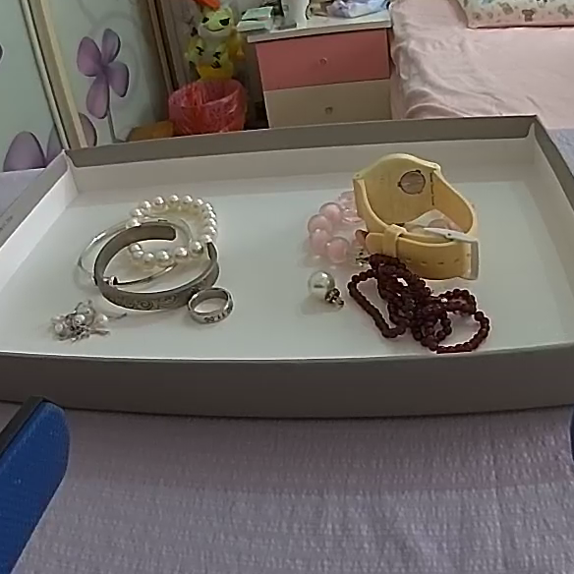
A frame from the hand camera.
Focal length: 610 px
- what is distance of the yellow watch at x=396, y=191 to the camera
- About 31.5 cm.
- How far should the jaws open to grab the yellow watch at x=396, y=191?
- That'd be about 5.6 cm.
